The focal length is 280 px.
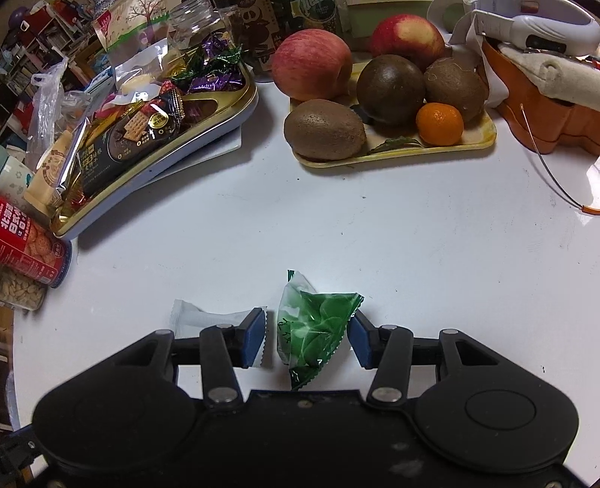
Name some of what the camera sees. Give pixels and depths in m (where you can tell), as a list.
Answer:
- yellow fruit tray (484, 140): 0.199 m
- white snack packet (210, 319)
- orange holder (540, 109)
- green snack packet (313, 327): 0.129 m
- gold snack tray (225, 109): 0.216 m

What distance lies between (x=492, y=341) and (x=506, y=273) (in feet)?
0.165

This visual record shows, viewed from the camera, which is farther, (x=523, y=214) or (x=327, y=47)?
(x=327, y=47)

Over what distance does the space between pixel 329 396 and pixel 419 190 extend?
0.186m

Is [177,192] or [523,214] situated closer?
[523,214]

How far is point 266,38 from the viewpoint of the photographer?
0.250 meters

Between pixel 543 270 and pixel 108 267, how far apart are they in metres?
0.408

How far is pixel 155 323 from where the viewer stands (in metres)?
0.212

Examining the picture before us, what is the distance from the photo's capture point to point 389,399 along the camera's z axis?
5.4 cm

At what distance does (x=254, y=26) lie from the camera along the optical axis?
0.769 feet

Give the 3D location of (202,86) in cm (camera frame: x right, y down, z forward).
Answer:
(-10.2, -15.5, 22.9)

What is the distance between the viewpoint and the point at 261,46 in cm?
26.0

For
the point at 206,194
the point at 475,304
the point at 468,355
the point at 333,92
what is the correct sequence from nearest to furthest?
the point at 468,355
the point at 475,304
the point at 333,92
the point at 206,194

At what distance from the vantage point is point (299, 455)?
0.039m

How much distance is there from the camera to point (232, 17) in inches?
8.84

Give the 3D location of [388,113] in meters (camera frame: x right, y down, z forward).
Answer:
(0.067, -0.107, 0.203)

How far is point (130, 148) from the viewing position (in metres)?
0.212

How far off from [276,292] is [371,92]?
0.571 ft
